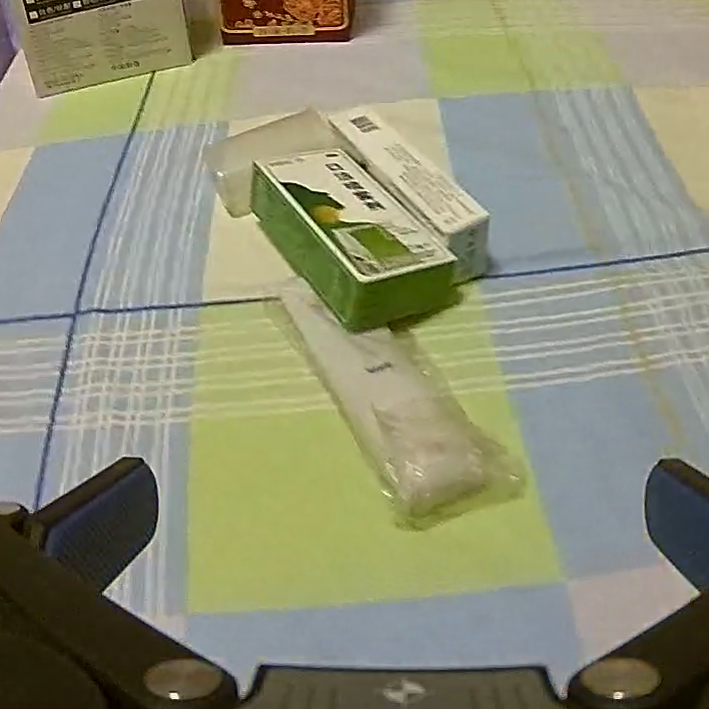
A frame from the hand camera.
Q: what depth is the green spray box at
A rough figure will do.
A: 340 millimetres.
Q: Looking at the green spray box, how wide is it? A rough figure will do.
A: 63 millimetres.
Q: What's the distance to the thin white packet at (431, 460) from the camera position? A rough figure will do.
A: 288 millimetres.
